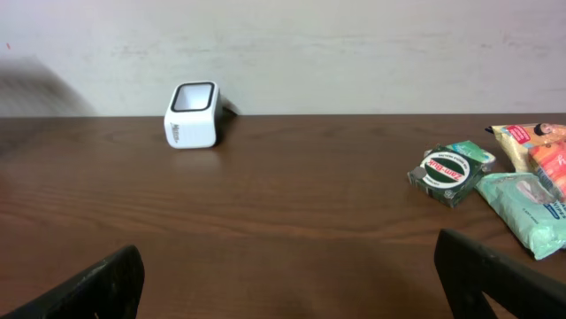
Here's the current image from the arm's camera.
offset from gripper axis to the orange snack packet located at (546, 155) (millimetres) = right by 312; down by 65
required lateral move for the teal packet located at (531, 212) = right
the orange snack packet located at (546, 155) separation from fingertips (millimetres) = 397
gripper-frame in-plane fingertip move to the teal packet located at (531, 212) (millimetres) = right by 254; down by 98
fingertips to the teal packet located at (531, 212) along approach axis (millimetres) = 170
